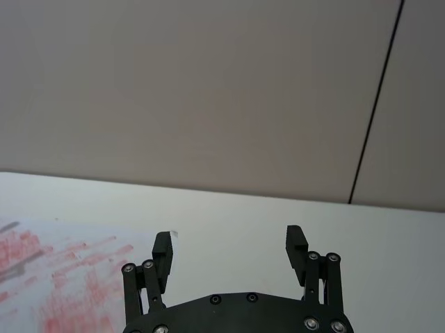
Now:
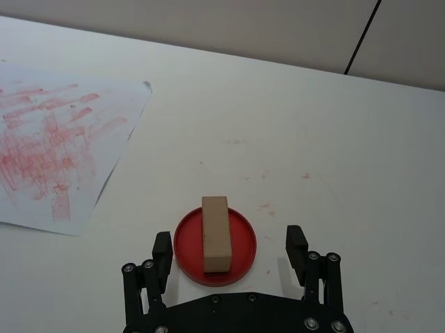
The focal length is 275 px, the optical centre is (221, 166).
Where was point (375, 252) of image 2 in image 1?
out of view
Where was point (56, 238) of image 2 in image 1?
out of view
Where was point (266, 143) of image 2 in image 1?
[286, 287]
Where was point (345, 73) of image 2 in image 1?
[349, 202]
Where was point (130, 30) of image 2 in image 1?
[158, 180]
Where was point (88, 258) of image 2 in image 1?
out of view
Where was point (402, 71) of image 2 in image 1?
[399, 198]
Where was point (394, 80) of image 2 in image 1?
[395, 205]
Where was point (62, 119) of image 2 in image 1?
[102, 274]
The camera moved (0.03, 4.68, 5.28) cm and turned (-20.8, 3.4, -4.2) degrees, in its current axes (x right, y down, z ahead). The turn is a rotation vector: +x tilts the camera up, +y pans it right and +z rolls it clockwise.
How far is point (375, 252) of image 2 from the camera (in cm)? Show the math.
In image 1: out of view, so can't triangulate
Estimated depth ≈ 22.2 cm
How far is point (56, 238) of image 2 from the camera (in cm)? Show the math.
In image 1: out of view, so can't triangulate
Estimated depth ≈ 20.9 cm
